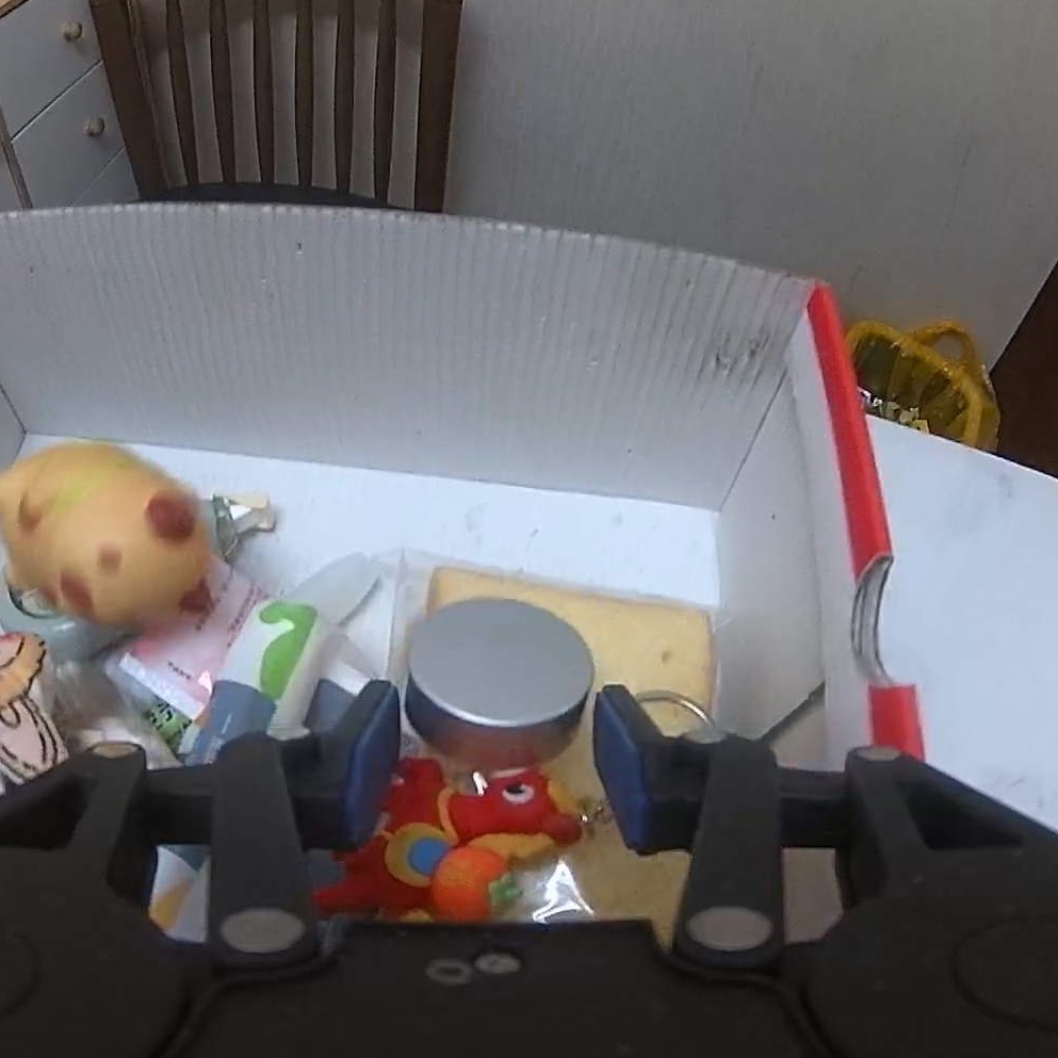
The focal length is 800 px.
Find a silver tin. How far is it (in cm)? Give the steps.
Pixel: (499, 669)
Edges: (488, 774), (509, 598)
Apparent size = sqrt((509 - 488)^2 + (774 - 598)^2) = 177 px
True size: about 3.6 cm
Depth = focal length * true size / apparent size = 800 * 3.6 / 177 = 16.3 cm
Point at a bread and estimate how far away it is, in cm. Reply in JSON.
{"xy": [656, 643], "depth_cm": 21.1}
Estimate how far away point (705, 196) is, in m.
0.966
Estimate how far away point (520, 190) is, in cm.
100.4
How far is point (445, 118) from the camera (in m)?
0.823
